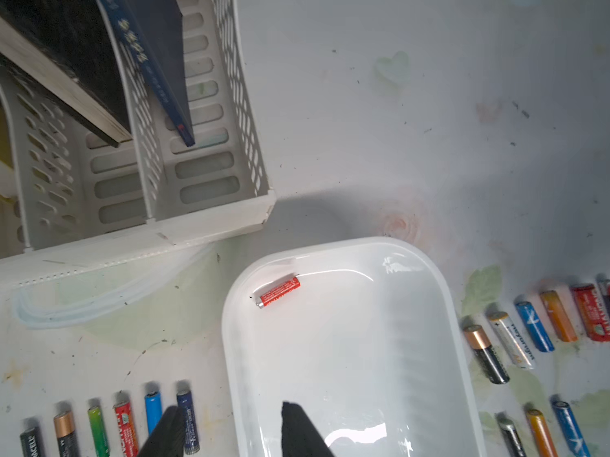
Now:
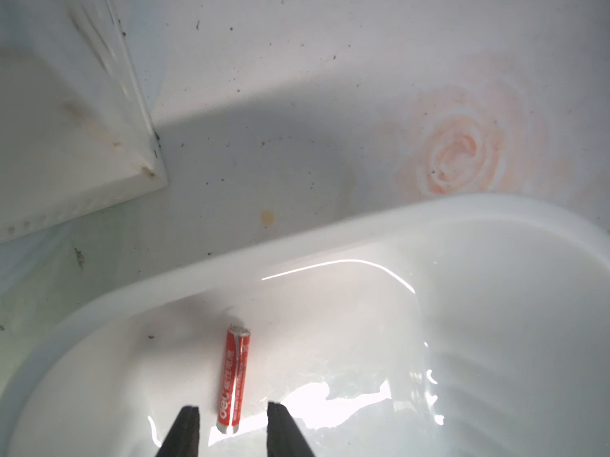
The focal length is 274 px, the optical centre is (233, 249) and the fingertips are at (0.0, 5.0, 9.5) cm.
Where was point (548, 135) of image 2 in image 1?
[440, 223]
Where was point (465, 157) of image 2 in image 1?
[400, 229]
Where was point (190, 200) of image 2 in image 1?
[272, 236]
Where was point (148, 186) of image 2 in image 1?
[257, 228]
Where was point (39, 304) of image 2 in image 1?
[196, 278]
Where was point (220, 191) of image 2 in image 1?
[286, 233]
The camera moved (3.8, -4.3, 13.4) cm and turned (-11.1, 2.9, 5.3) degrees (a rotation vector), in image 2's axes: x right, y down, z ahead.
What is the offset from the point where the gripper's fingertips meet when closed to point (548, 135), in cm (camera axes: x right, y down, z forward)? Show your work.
Match in image 1: (440, 223)
Lens distortion: small
With the camera's turn undone = (440, 223) rotated by (11.1, -2.9, -5.3) degrees = (422, 151)
Disparity in x = 422 − 548 = -126 px
Pixels from centre = 422 − 233 = 189 px
Depth = (focal length × move right − pixels from centre × move ahead) / disparity = (274 × 3.8 − 189 × 13.4) / (-126) = (1041.2 − 2532.6) / (-126) = -1491.4 / (-126) = 11.8 cm
Right of the camera ≈ 13.6 cm
Down from the camera ≈ -4.6 cm
Offset = (right, down, depth) − fingertips = (13.6, -4.6, 11.8) − (0.0, 5.0, 9.5) = (13.6, -9.6, 2.3) cm
If I closed now, would that point be between the fingertips? no
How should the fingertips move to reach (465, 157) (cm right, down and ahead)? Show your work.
Match in image 1: (400, 229)
Lens distortion: small
With the camera's turn undone = (400, 229) rotated by (11.1, -2.9, -5.3) degrees = (382, 161)
Disparity in x = 382 − 465 = -83 px
Pixels from centre = 382 − 233 = 149 px
Depth = (focal length × move right − pixels from centre × move ahead) / disparity = (274 × 3.8 − 149 × 13.4) / (-83) = (1041.2 − 1996.6) / (-83) = -955.4 / (-83) = 11.5 cm
Right of the camera ≈ 9.7 cm
Down from the camera ≈ -3.7 cm
Offset = (right, down, depth) − fingertips = (9.7, -3.7, 11.5) − (0.0, 5.0, 9.5) = (9.7, -8.7, 2.0) cm
If I closed now, would that point be between the fingertips? no
